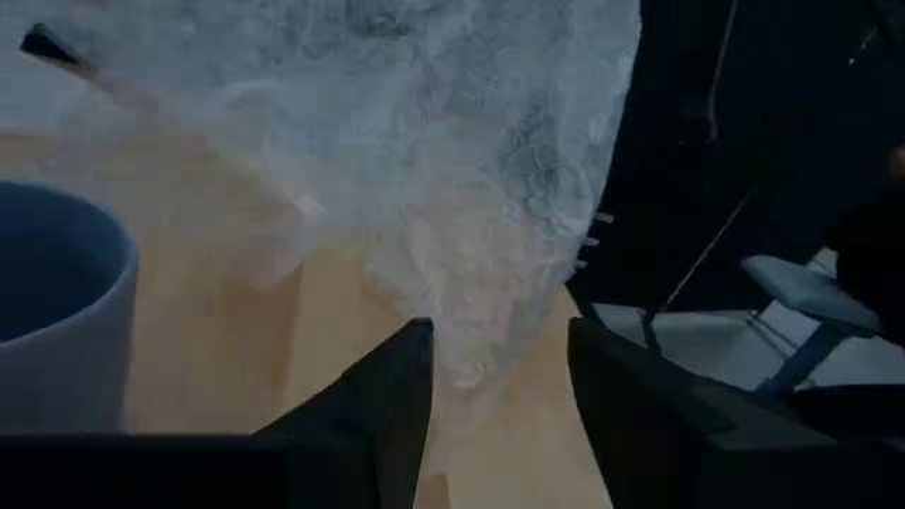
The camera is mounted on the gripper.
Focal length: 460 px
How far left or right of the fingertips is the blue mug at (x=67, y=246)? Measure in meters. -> left by 0.160 meters
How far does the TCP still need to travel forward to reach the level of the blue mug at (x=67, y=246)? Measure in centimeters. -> 6.8 centimeters
